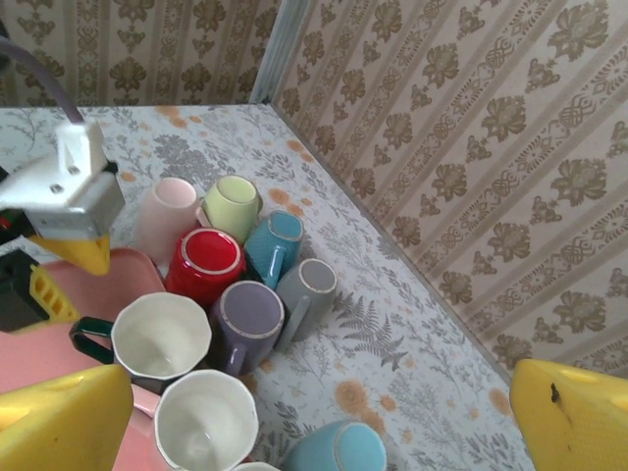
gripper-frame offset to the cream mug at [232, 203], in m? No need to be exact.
The hand-frame displacement from the fingertips to the cream mug at [232, 203] is 0.11 m left, 0.10 m down and 0.40 m forward.
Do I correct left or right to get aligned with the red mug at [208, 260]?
That's left.
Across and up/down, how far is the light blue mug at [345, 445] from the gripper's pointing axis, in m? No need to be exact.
Move the gripper 0.03 m right and 0.25 m down.
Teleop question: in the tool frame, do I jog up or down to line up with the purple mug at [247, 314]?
In the gripper's own frame, the vertical direction toward the purple mug at [247, 314] is down.
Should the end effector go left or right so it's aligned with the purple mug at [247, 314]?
From what I can see, left.
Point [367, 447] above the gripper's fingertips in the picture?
No.
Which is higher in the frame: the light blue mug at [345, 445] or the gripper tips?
In the frame, the gripper tips appear higher than the light blue mug at [345, 445].
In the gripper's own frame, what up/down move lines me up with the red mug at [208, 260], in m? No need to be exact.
For the arm to point straight at the red mug at [208, 260], its up/down shift in the gripper's frame is 0.14 m down.
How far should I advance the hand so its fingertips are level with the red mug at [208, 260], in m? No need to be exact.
The red mug at [208, 260] is 0.32 m ahead.
